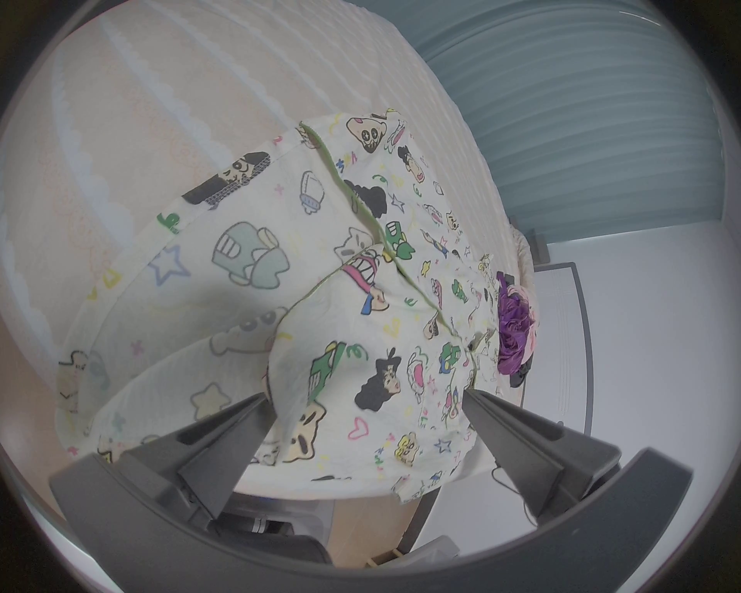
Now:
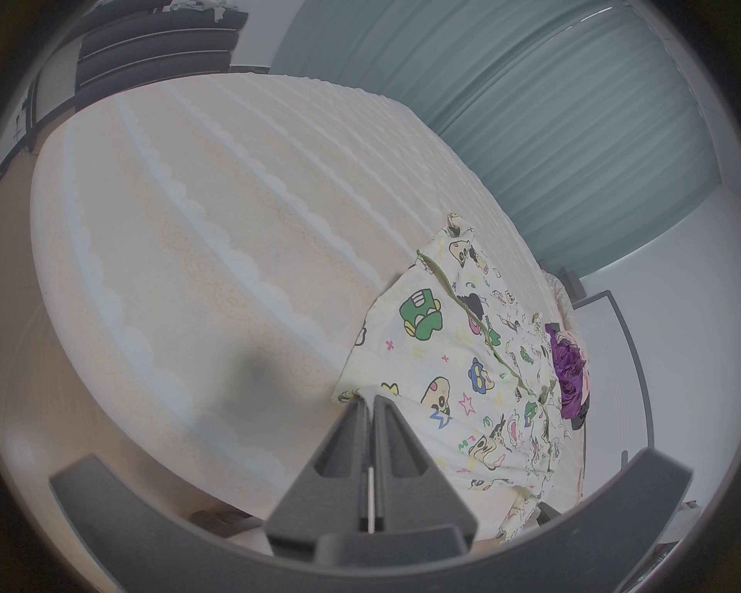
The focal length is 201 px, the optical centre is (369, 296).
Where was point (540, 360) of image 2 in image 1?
[478, 302]
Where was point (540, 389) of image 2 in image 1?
[471, 334]
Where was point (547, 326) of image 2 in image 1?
[499, 273]
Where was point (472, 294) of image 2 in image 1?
[377, 188]
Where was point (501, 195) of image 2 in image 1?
[483, 138]
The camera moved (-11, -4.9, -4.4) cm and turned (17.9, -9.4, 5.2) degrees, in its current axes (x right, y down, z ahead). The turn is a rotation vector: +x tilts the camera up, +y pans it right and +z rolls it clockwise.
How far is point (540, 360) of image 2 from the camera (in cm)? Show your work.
Match in image 1: (478, 302)
Lens distortion: too large to triangulate
Depth ≈ 36.9 cm
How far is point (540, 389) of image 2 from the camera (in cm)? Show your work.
Match in image 1: (471, 334)
Lens distortion: too large to triangulate
Depth ≈ 31.9 cm
